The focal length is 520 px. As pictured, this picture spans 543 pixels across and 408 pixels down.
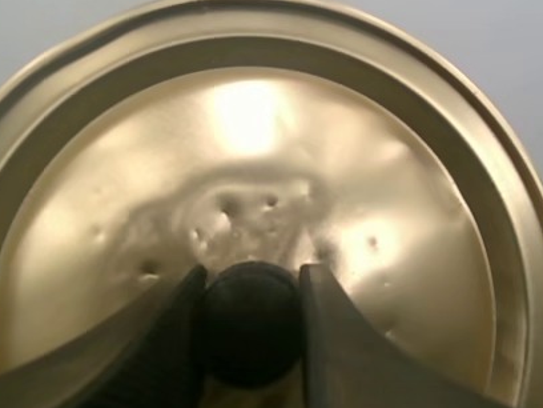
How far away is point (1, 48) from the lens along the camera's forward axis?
0.31 m

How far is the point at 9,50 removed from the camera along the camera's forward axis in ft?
1.02

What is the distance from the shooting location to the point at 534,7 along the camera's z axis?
1.319ft

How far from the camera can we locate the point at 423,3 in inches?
13.61

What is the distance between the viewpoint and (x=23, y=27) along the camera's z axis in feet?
1.03

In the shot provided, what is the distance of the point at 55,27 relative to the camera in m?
0.31

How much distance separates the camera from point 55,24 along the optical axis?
1.031 feet

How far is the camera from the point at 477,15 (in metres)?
0.36
